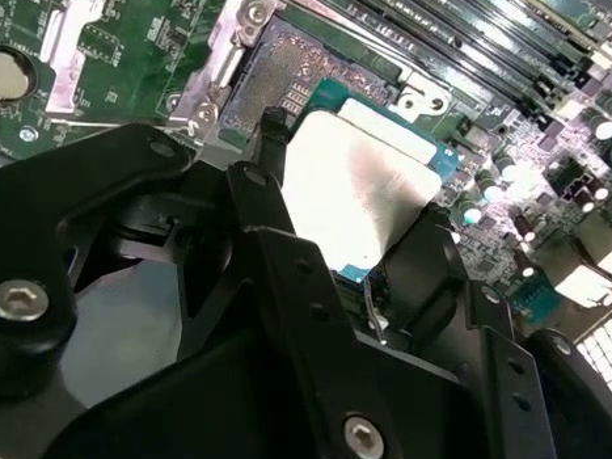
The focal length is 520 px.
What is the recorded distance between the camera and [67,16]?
149mm

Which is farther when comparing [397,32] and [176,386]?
[397,32]

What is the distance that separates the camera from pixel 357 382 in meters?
0.069

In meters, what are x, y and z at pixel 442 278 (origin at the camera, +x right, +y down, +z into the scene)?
(0.033, 0.012, 0.127)

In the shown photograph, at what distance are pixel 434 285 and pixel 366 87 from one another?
0.108 meters

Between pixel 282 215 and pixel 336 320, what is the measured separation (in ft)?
0.096

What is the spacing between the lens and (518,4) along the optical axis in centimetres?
19.2

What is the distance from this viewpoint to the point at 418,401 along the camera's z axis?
0.267 feet

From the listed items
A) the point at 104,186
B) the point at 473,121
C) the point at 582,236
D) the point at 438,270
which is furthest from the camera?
the point at 582,236

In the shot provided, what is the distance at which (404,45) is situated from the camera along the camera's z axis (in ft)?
0.664

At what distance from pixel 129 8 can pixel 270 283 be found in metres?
0.163

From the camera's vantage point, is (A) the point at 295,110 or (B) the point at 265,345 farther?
(A) the point at 295,110

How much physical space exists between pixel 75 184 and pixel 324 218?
78 mm

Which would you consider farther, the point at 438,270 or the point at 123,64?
the point at 123,64

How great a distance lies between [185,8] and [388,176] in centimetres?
11.3

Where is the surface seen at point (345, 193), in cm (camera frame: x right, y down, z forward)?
(1.1, -1.0, 14.4)

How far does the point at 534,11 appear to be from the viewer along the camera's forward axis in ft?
0.633

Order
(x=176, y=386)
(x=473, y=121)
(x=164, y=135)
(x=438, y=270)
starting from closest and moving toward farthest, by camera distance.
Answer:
(x=176, y=386), (x=164, y=135), (x=438, y=270), (x=473, y=121)

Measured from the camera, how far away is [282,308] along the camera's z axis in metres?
0.075

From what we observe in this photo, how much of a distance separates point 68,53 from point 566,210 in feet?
0.720

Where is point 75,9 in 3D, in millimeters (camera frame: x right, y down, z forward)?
(-67, -64, 149)

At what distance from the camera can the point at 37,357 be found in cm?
5.9

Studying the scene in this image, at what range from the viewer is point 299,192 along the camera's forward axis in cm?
14.3
